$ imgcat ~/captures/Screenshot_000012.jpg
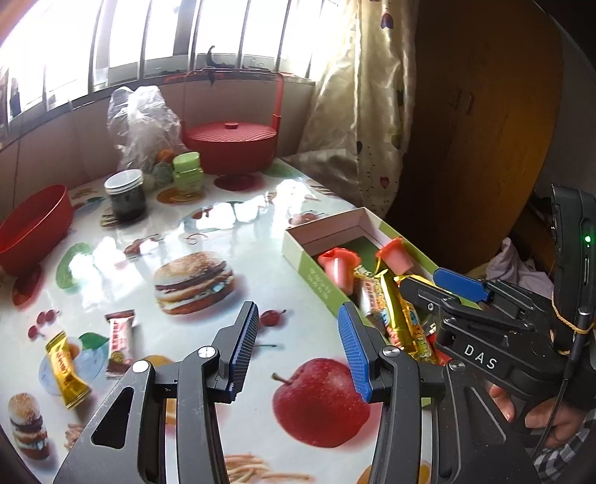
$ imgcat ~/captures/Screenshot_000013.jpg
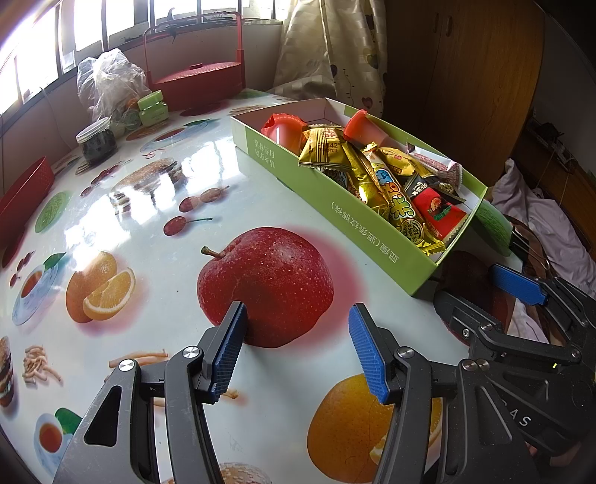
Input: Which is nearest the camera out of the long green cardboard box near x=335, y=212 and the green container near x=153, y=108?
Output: long green cardboard box
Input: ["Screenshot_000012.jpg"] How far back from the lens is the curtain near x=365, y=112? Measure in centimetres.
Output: 59.5
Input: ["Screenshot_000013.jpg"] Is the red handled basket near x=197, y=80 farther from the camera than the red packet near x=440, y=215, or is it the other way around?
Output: red handled basket
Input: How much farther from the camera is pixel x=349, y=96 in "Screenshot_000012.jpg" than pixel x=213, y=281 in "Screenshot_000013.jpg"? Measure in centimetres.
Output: 50.5
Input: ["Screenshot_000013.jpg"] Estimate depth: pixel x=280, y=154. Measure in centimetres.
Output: 17.8
